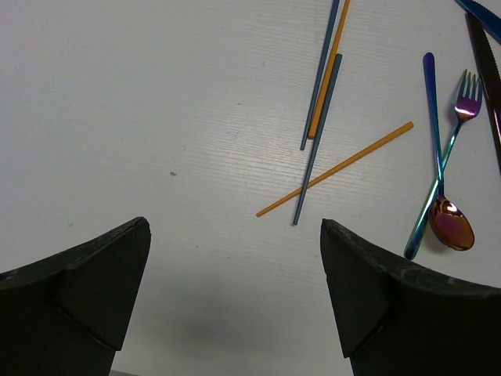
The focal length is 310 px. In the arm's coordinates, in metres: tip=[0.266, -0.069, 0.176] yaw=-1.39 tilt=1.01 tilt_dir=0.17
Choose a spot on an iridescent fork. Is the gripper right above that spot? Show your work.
Iridescent fork: at (468, 103)
Going straight down, the gripper lands at: (237, 227)
Error right in the picture ≈ 0.233 m
Error up in the picture ≈ 0.124 m
Picture right, in the arm's axes = (cos(yaw), sin(yaw)) = (cos(-1.39), sin(-1.39)) = (0.180, -0.984)
Picture up, in the arm's axes = (-sin(yaw), cos(yaw)) = (0.984, 0.180)
Move = error right · picture right + error up · picture up = 0.233 · (0.180, -0.984) + 0.124 · (0.984, 0.180) = (0.164, -0.207) m
Goal = tip + move = (0.266, -0.069) + (0.164, -0.207) = (0.430, -0.276) m
Length of the move = √(0.164² + (-0.207)²) = 0.264 m
Lined up (within 0.02 m)? 0.264 ≥ 0.02, so no
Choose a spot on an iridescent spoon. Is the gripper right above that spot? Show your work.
Iridescent spoon: at (451, 227)
Going straight down, the gripper lands at: (237, 227)
Error right in the picture ≈ 0.201 m
Error up in the picture ≈ 0.000 m
Picture right, in the arm's axes = (cos(yaw), sin(yaw)) = (cos(-1.39), sin(-1.39)) = (0.180, -0.984)
Picture up, in the arm's axes = (-sin(yaw), cos(yaw)) = (0.984, 0.180)
Move = error right · picture right + error up · picture up = 0.201 · (0.180, -0.984) + 0.000 · (0.984, 0.180) = (0.036, -0.198) m
Goal = tip + move = (0.266, -0.069) + (0.036, -0.198) = (0.302, -0.267) m
Length of the move = √(0.036² + (-0.198)²) = 0.201 m
Lined up (within 0.02 m)? 0.201 ≥ 0.02, so no
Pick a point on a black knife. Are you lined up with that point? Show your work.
Black knife: at (486, 63)
Going straight down, the gripper lands at: (237, 227)
Error right in the picture ≈ 0.263 m
Error up in the picture ≈ 0.173 m
Picture right, in the arm's axes = (cos(yaw), sin(yaw)) = (cos(-1.39), sin(-1.39)) = (0.180, -0.984)
Picture up, in the arm's axes = (-sin(yaw), cos(yaw)) = (0.984, 0.180)
Move = error right · picture right + error up · picture up = 0.263 · (0.180, -0.984) + 0.173 · (0.984, 0.180) = (0.218, -0.228) m
Goal = tip + move = (0.266, -0.069) + (0.218, -0.228) = (0.484, -0.297) m
Length of the move = √(0.218² + (-0.228)²) = 0.315 m
Lined up (within 0.02 m)? 0.315 ≥ 0.02, so no
